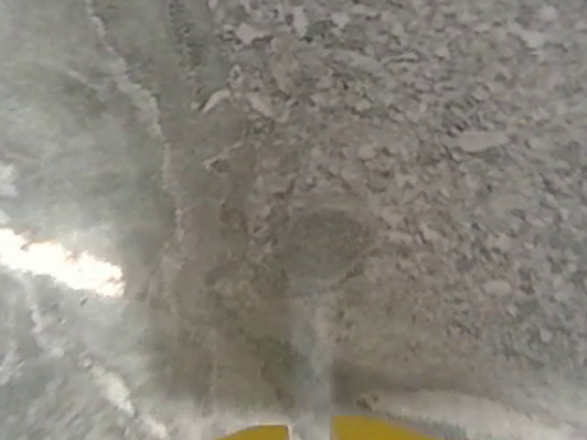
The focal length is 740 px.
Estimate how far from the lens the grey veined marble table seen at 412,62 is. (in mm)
The depth of the grey veined marble table seen at 412,62 is 82 mm.
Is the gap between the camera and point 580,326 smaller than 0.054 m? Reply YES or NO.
NO
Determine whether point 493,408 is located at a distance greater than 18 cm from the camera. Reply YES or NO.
NO
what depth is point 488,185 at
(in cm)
The camera sees point 488,185 at a depth of 8.9 cm.
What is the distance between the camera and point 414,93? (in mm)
Measured from the camera, point 414,93 is 84 mm away.
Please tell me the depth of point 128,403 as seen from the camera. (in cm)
Relative to the camera, point 128,403 sits at a depth of 10.3 cm.
